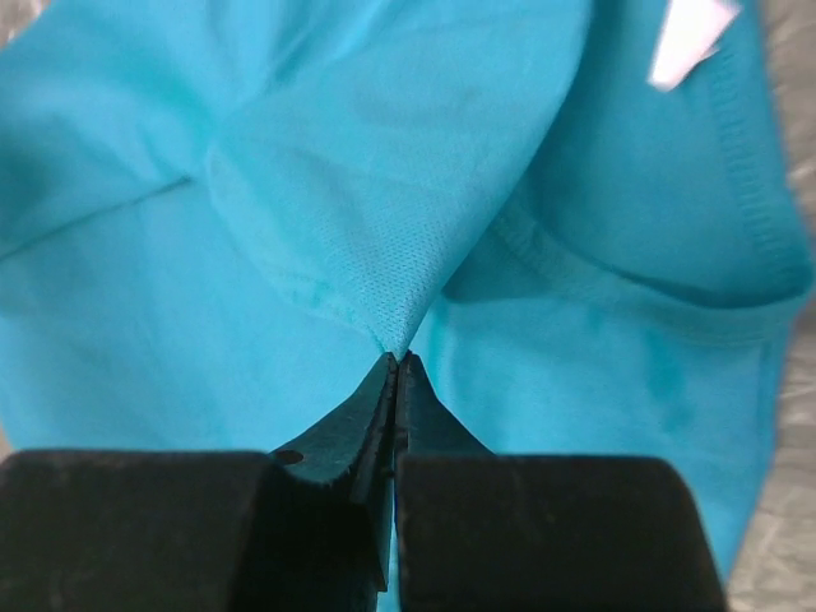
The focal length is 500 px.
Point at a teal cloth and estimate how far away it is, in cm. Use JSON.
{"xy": [259, 196], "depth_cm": 19.5}
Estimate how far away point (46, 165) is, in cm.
29.5
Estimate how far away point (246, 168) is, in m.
0.196
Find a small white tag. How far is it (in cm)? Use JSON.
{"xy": [695, 24], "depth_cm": 14.1}
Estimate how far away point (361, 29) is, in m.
0.185
